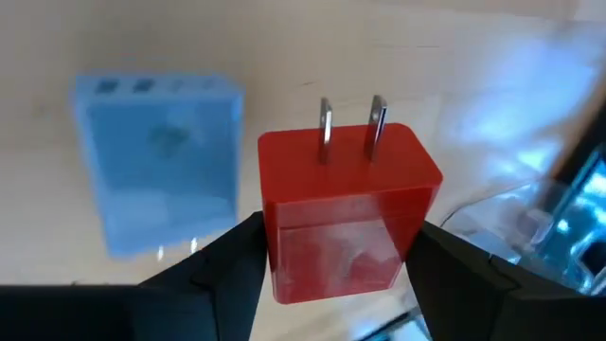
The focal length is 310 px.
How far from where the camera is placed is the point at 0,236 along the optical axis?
0.348ft

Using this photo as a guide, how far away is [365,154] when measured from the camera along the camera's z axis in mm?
79

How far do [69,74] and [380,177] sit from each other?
9.7 centimetres

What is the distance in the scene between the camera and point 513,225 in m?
0.412

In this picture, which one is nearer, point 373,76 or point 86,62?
point 86,62

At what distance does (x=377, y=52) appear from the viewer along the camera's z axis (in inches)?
5.88

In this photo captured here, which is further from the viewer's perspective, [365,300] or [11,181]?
[365,300]

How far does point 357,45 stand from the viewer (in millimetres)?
141

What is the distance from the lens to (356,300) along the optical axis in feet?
0.946

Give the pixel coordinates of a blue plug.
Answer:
[155, 170]

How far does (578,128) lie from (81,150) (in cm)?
47.3

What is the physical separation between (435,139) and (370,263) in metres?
0.149

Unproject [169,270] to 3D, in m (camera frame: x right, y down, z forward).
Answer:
(-0.029, 0.021, 0.065)

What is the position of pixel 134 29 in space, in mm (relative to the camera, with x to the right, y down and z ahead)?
(-54, -45, 95)

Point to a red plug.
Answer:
[343, 210]

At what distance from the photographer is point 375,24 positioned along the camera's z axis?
5.52 inches

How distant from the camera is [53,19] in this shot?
85 mm

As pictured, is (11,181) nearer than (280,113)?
Yes

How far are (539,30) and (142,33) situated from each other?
249mm
